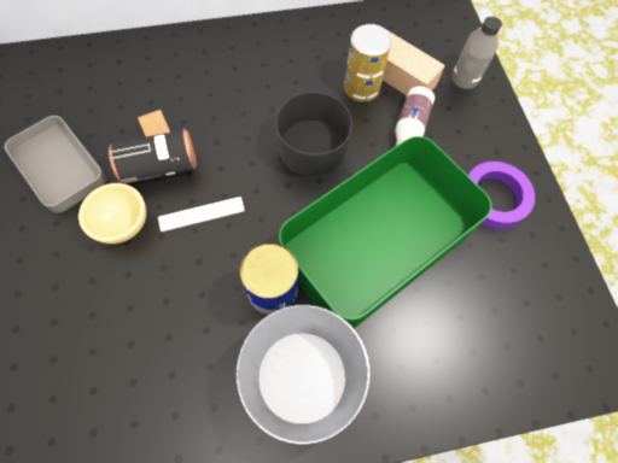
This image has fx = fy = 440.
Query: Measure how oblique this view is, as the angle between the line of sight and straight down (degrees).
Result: 23
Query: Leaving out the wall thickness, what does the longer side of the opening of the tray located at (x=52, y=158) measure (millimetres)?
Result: 155
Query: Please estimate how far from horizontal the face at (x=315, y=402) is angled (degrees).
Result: 0
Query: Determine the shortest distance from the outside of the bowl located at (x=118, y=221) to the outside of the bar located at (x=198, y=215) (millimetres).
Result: 22
